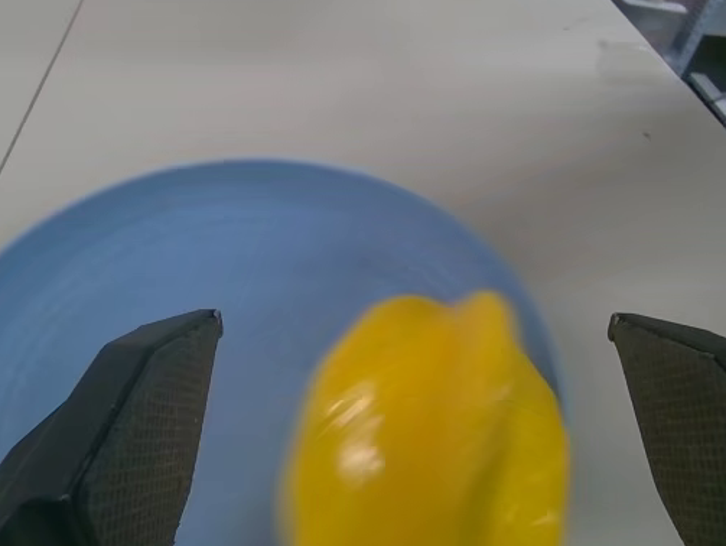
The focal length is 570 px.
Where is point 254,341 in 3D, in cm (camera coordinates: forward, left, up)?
(20.5, 3.9, -2.4)

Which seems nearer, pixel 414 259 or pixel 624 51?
pixel 414 259

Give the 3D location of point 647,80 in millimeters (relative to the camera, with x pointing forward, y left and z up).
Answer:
(391, -193, 131)

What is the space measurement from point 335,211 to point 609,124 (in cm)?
19.9

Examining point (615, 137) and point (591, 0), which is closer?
point (615, 137)

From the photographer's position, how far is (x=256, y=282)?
223 mm

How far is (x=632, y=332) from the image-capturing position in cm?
9.6

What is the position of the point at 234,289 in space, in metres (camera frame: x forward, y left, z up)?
(0.219, 0.049, -0.006)

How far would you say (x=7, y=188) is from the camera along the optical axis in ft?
0.845

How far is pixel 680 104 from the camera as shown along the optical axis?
1.223 ft

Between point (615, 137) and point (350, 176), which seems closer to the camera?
point (350, 176)

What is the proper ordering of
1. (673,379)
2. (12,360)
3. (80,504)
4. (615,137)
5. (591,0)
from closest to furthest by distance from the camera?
(80,504), (673,379), (12,360), (615,137), (591,0)

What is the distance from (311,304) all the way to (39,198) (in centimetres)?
13.7

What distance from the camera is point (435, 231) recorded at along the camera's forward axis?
231mm

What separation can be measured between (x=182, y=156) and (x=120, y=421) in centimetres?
23.8

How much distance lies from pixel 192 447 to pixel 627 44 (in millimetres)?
449

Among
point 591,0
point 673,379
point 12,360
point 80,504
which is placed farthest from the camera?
point 591,0

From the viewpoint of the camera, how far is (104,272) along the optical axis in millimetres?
218

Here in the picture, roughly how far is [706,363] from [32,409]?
186 mm

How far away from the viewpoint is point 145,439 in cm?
7.0

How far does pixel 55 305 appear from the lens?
20.5 centimetres

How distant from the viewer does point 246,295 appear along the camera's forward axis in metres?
0.218

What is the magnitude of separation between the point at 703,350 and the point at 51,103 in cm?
32.7
